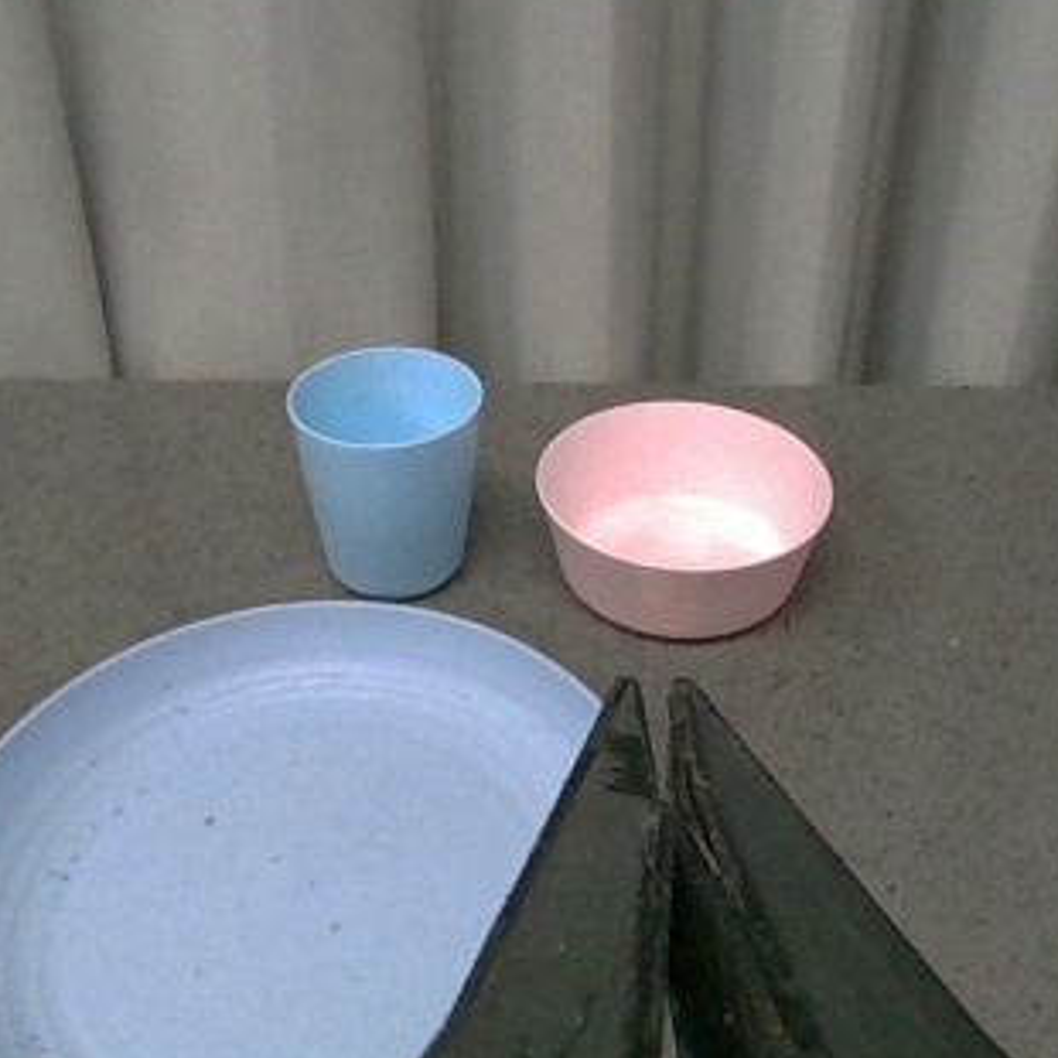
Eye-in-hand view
[request] Does the width of the bowl at (684, 506) exceed 7 centimeters? Yes or no?
[reply] Yes
[request] How distant is the cup at (387, 414) from the bowl at (684, 506)? Give it in cm. Number only.
[reply] 14
[request] How far back from the lens is the cup at (387, 414)? Give it in cm. Number only.
[reply] 58
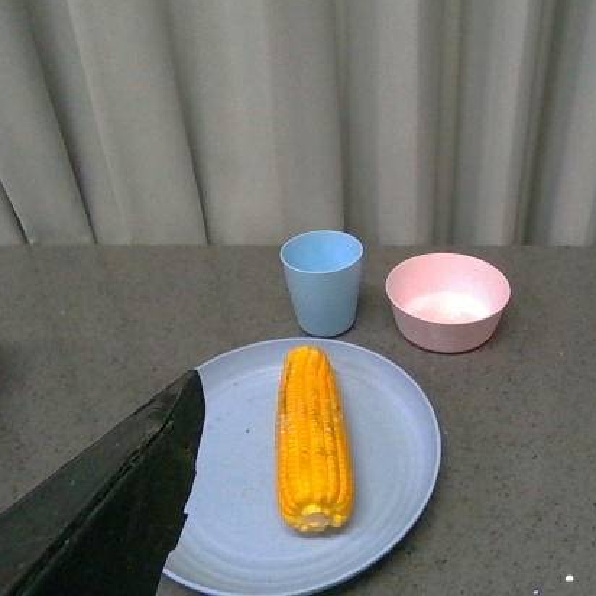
[request] Does the width of the corn exceed 12 centimeters? Yes or no?
[reply] No
[request] How distant is the cup at (329, 310) from the corn at (313, 447)? Give it in cm. Number only.
[reply] 18
[request] How far back from the lens is the corn? Give it in cm. Number only.
[reply] 38
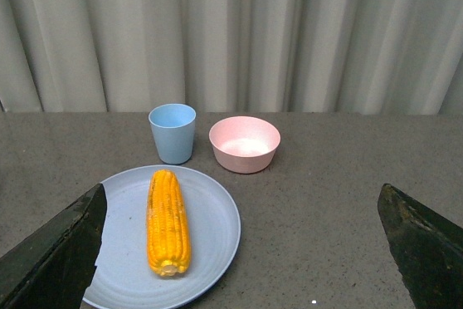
[request] How distant is the cup at (164, 115) from the bowl at (246, 142)? Give it in cm. Number only.
[reply] 16
[request] How far back from the lens is the corn? Give it in cm. Number only.
[reply] 39
